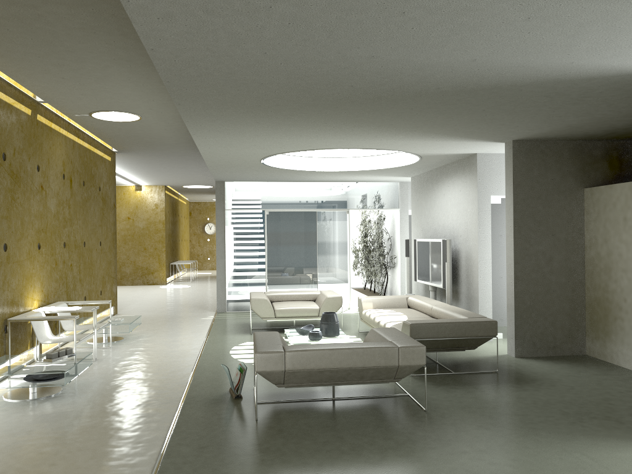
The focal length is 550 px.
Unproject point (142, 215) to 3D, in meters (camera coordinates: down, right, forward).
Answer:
(-0.70, -5.72, 18.01)

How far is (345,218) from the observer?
11579mm

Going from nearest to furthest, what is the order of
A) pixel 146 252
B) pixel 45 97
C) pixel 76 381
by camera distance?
pixel 76 381
pixel 45 97
pixel 146 252

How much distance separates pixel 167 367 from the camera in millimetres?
6485

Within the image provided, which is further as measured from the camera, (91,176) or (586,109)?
(91,176)

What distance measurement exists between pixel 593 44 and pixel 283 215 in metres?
8.40

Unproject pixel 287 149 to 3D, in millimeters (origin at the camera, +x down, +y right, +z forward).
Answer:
(-1169, -384, 7327)

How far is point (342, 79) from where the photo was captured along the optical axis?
4.10 meters

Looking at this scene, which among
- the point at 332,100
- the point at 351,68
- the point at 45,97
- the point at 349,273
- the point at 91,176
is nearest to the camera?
the point at 351,68

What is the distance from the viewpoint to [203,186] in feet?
63.0

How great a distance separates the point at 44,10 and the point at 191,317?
7153 millimetres

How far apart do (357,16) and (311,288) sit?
29.1 ft

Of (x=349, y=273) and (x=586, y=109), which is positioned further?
(x=349, y=273)

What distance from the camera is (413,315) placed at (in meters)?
7.55

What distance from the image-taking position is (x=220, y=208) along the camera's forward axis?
37.0ft

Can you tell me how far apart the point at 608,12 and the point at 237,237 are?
908 centimetres

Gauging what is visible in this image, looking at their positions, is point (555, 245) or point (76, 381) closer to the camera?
point (76, 381)

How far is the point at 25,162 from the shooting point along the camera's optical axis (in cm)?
662

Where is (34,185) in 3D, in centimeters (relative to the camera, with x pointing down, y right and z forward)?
(-65, -354, 688)

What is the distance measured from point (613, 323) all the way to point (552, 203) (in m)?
1.59

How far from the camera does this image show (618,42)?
3363mm

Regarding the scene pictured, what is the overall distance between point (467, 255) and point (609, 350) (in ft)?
7.77

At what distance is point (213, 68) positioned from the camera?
3797 millimetres
